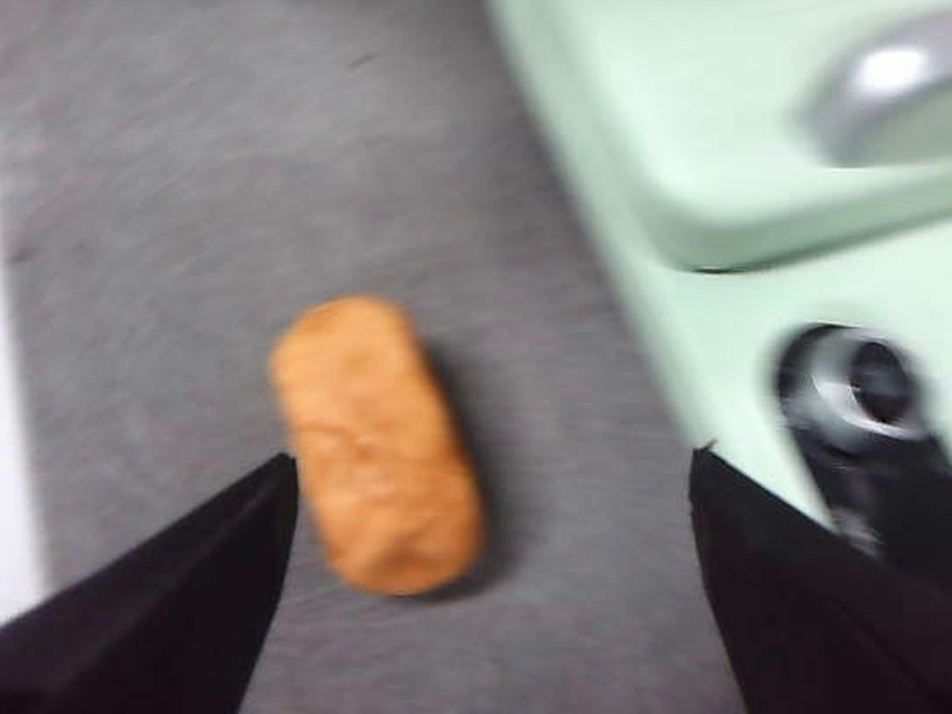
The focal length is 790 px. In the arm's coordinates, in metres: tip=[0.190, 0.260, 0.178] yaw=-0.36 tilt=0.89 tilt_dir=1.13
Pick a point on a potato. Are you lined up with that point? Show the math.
Potato: pixel (391, 488)
Where the gripper would land if it went straight down: (441, 615)
Gap right in the picture ~ -0.019 m
Gap up in the picture ~ 0.028 m
Picture right, in the arm's axes = (cos(yaw), sin(yaw)) = (cos(-0.36), sin(-0.36)) = (0.936, -0.352)
Picture up, in the arm's axes = (-sin(yaw), cos(yaw)) = (0.352, 0.936)
Move = gap right * picture right + gap up * picture up = -0.019 * (0.936, -0.352) + 0.028 * (0.352, 0.936) = (-0.008, 0.033) m
New position = tip + move = (0.190, 0.260) + (-0.008, 0.033) = (0.182, 0.293) m
Distance to move = sqrt((-0.008)**2 + 0.033**2) = 0.034 m
Lined up (within 0.02 m)? 0.034 >= 0.02, so no
